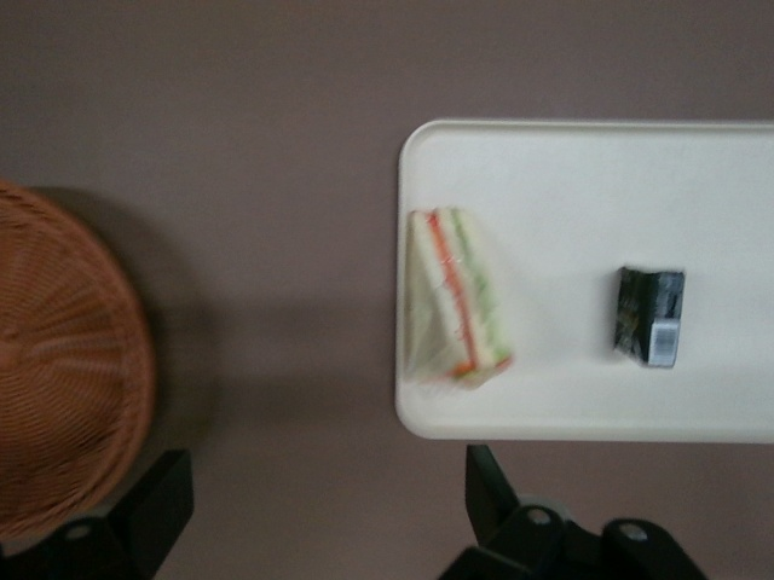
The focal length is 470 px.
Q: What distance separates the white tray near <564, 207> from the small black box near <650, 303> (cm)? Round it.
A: around 10 cm
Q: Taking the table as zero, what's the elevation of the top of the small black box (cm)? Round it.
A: around 6 cm
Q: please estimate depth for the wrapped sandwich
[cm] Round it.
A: around 38 cm
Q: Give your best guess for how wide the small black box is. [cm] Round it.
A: around 5 cm
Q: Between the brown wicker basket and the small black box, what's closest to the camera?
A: the small black box
